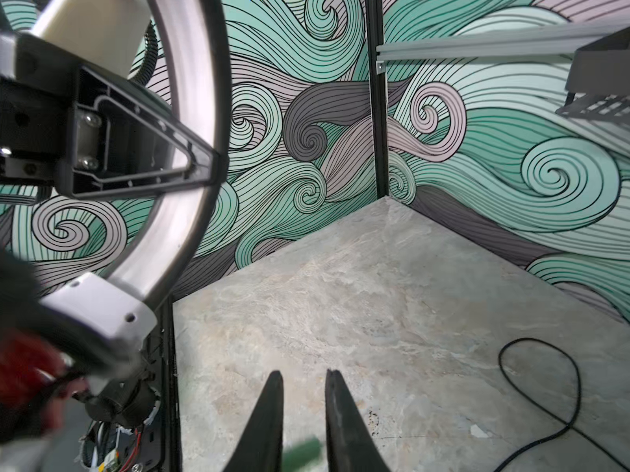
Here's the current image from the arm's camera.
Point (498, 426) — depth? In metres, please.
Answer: 0.38 m.
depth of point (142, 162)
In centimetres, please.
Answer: Somewhere near 15 cm.
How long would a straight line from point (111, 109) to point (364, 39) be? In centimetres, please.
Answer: Somewhere around 73 cm.
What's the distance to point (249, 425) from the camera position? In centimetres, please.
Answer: It's roughly 6 cm from the lens.
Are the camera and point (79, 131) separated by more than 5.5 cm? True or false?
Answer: True.
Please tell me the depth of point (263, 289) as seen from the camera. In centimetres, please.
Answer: Roughly 67 cm from the viewpoint.
